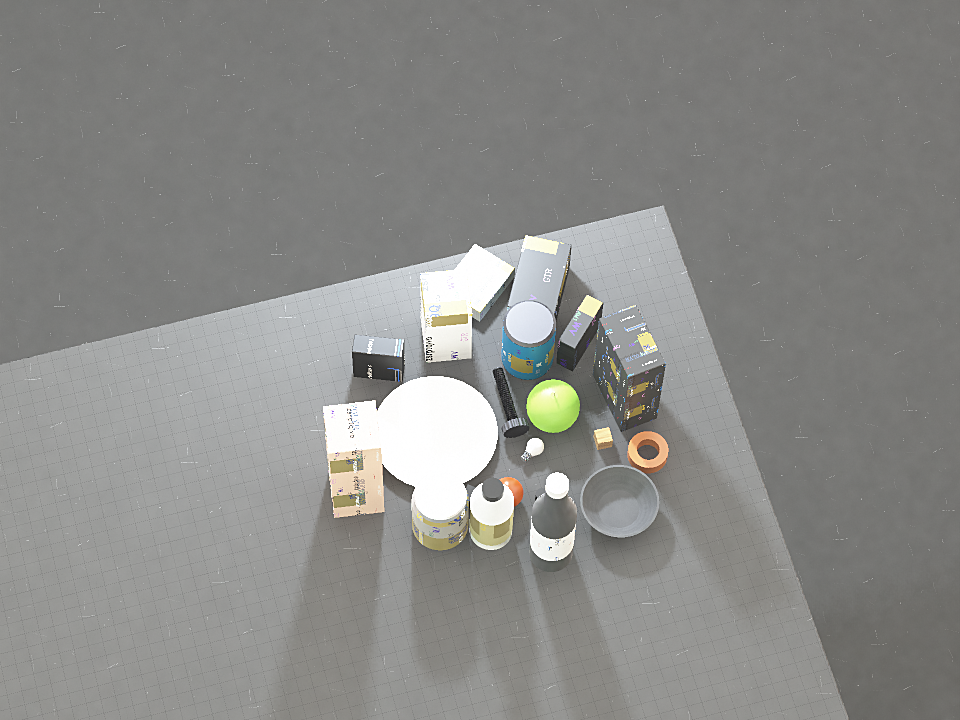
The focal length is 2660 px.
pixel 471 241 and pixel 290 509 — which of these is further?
pixel 471 241

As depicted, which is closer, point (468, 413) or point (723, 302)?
point (468, 413)

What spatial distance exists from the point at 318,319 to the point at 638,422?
0.484 meters

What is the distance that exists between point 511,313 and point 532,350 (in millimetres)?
60

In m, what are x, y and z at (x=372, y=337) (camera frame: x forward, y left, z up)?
(3.720, 0.150, 0.031)

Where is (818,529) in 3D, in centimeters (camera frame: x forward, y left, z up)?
(457.9, -58.3, -29.2)

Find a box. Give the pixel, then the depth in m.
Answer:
(446, 315), 3.671 m

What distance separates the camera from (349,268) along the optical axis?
4.798 m

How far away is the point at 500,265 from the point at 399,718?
690 millimetres

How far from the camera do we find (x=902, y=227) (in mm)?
4852

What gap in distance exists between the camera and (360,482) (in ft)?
11.769

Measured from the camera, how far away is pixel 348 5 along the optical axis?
5055 mm

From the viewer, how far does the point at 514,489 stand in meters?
3.660

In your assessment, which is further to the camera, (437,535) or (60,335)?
(60,335)

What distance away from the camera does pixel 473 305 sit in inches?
149.73

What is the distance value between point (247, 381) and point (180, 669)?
0.439 metres

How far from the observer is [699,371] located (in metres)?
3.791

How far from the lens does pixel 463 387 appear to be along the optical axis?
3.759m
